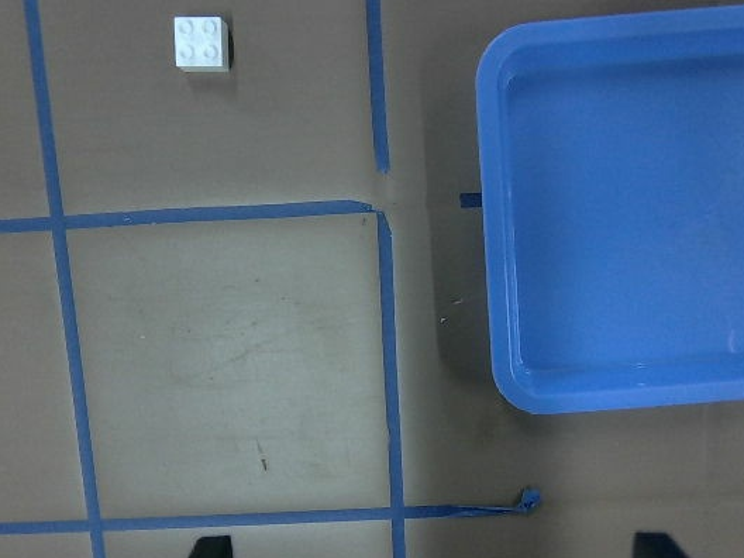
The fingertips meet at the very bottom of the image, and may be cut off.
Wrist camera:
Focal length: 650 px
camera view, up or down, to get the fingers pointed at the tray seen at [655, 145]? up
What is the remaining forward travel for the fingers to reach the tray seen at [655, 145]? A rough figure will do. ~13 inches
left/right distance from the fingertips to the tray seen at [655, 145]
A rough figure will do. 7 inches to the right
